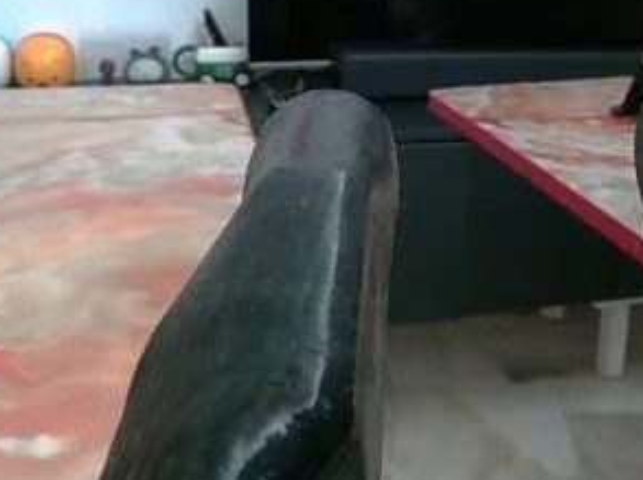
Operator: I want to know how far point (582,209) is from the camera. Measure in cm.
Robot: 67.5 cm
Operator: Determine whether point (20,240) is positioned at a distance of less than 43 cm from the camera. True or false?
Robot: false
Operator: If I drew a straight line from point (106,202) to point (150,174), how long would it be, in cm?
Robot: 6.8 cm
